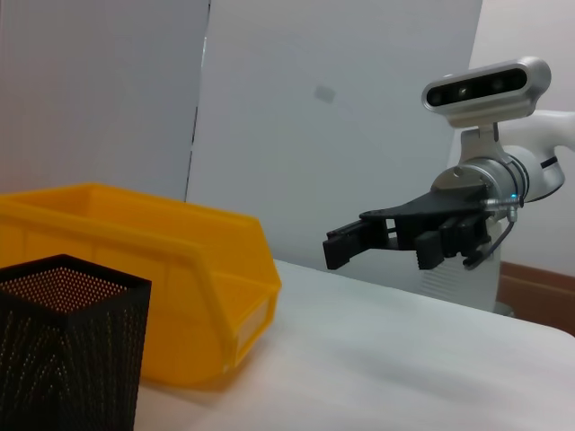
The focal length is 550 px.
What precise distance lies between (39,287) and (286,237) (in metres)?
0.571

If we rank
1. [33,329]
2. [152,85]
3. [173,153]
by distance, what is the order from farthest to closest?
[173,153]
[152,85]
[33,329]

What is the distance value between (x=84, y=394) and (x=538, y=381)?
0.454 meters

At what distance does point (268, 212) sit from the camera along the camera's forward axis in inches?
35.11

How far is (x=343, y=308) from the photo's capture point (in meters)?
0.677

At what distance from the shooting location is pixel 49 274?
351 mm

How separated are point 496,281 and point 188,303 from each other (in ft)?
4.872

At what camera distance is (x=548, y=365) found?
1.993 ft

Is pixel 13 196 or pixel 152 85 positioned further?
pixel 152 85

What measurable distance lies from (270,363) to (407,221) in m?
0.195

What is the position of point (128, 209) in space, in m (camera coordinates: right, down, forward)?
(-0.153, -0.008, 0.548)

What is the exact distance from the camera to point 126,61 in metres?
0.668

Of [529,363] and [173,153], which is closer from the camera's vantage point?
[529,363]

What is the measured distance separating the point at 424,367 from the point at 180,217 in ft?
0.933

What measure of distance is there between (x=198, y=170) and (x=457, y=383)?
0.537m

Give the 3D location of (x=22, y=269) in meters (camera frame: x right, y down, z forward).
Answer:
(-0.154, 0.031, 0.329)

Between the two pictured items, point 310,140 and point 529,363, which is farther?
point 310,140

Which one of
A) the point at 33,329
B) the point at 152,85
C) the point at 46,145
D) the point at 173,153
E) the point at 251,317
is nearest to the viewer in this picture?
the point at 33,329

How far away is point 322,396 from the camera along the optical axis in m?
0.460

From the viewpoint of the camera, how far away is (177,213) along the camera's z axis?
0.536 metres

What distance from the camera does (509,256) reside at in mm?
2717

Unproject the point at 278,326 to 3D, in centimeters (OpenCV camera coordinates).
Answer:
(-0.4, 11.7, 59.1)

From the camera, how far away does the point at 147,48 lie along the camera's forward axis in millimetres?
706
